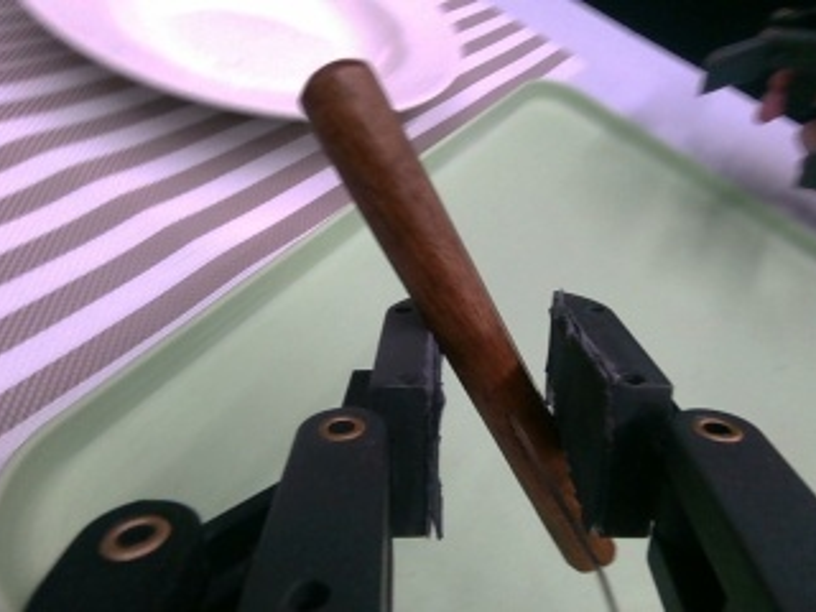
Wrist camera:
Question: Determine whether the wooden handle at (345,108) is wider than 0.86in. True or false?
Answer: False.

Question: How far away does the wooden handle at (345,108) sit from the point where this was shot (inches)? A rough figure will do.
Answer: Close to 3in.

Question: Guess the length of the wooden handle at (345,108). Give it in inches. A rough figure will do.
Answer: around 4in

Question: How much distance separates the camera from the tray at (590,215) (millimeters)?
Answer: 303mm or so.

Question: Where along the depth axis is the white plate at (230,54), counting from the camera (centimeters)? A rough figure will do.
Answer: The camera is 28cm from the white plate at (230,54).

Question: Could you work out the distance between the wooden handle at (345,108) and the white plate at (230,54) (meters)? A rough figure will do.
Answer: They're about 0.25m apart.

